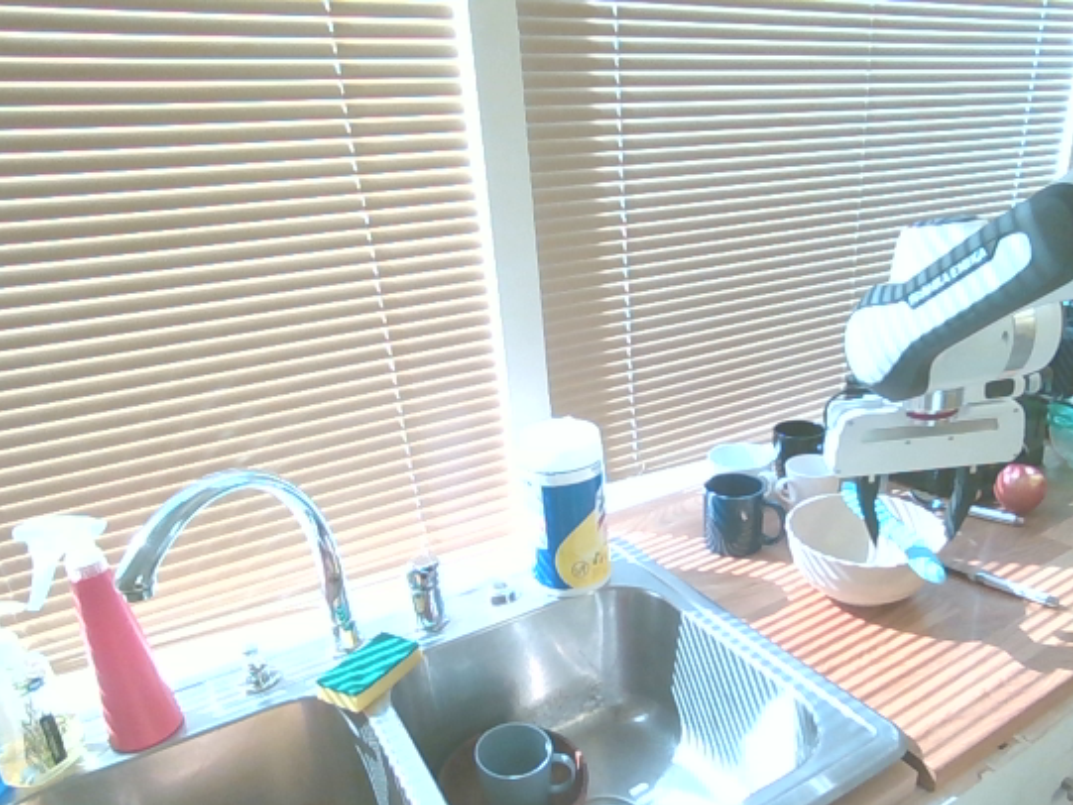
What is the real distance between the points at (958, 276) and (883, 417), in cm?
25.8
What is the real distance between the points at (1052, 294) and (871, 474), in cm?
34.5
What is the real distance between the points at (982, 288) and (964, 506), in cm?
37.6
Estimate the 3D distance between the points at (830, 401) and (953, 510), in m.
0.197
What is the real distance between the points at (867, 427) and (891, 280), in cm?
14.7
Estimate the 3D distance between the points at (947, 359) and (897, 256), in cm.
15.3
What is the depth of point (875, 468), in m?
0.808
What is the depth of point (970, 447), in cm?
79.5
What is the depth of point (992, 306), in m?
0.518
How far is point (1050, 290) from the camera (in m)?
0.488
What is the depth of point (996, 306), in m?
0.515
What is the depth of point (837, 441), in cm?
79.4
